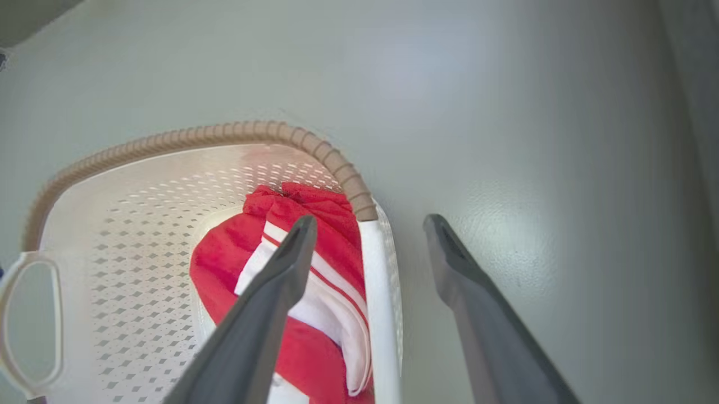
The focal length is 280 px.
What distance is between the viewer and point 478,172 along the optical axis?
0.22 metres

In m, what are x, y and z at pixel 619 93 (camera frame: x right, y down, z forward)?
(0.192, -0.079, 0.193)

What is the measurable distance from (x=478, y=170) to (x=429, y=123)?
56 mm

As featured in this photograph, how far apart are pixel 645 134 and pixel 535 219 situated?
3.86 inches

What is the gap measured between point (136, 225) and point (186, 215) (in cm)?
4.1

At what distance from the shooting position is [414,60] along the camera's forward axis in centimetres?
23.3

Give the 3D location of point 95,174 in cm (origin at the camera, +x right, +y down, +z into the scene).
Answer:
(-19.4, -2.0, 19.4)

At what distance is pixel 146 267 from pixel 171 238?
3.5 cm

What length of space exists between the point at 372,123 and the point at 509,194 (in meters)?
0.13

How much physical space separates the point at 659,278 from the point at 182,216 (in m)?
0.40

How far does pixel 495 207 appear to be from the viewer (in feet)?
0.72

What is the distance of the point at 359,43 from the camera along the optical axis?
244mm

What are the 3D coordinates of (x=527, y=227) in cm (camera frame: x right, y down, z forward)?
(13.1, 2.0, 21.1)

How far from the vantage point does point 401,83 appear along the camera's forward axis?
236mm

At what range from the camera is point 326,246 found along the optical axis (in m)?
0.21

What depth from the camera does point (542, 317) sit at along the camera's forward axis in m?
0.20

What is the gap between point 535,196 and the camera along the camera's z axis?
21.0 centimetres

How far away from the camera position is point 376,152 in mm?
243
